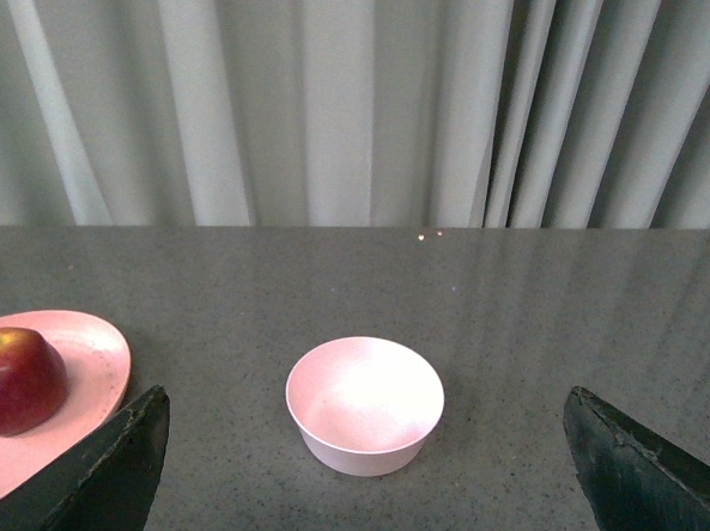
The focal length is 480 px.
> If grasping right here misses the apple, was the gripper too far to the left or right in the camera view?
right
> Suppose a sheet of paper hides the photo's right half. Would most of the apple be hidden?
no
